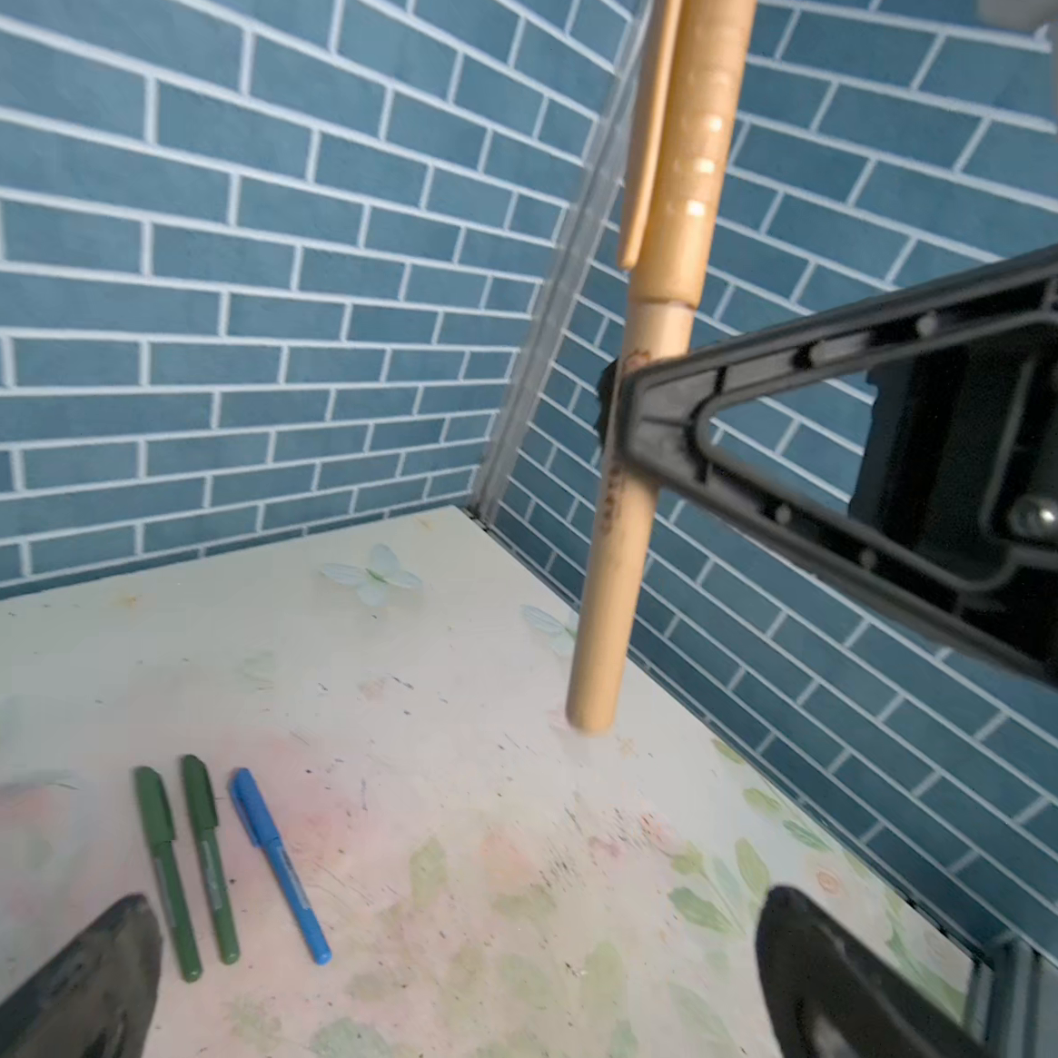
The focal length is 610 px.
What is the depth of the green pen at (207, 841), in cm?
39.0
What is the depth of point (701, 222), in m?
0.095
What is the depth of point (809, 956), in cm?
7.9
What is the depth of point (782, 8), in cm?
56.0
